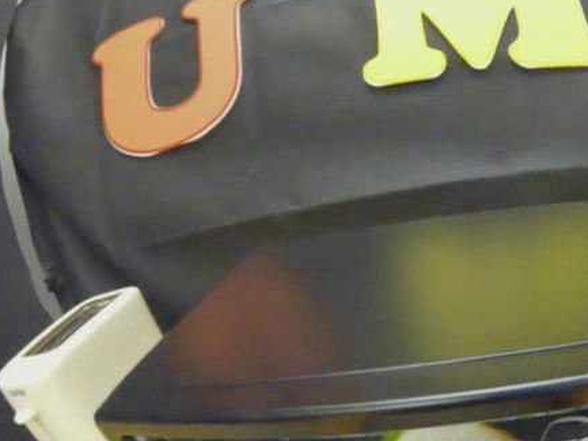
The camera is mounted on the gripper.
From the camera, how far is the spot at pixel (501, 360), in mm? 120 mm, roughly.
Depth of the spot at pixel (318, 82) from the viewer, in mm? About 612 mm from the camera.
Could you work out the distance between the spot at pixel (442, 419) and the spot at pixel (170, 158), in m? I get 0.653 m.
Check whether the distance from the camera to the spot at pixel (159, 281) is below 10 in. no
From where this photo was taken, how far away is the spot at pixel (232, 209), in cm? It's roughly 65.9 cm from the lens.
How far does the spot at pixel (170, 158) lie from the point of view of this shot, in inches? Approximately 27.1 in.
